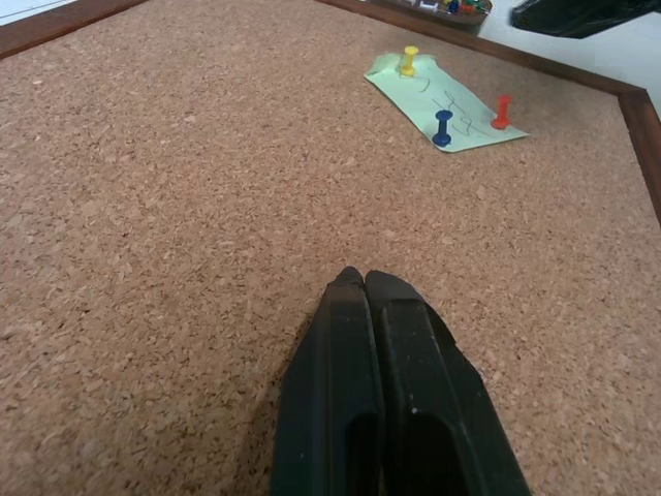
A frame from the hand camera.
Say the depth of the note at (444, 97). -> 0.194 m
How far is the spot at pixel (172, 192) from me, looking through this camera? -> 0.122 m
Could you figure out which of the spot at pixel (167, 212) and the spot at pixel (491, 219) is farther away? -> the spot at pixel (491, 219)
Quick one: depth of the spot at pixel (151, 436)? -> 0.078 m
Say which is nearer to the lens: the spot at pixel (130, 196) or the spot at pixel (624, 186). -> the spot at pixel (130, 196)
Give me the depth of the spot at pixel (26, 225). -> 0.105 m
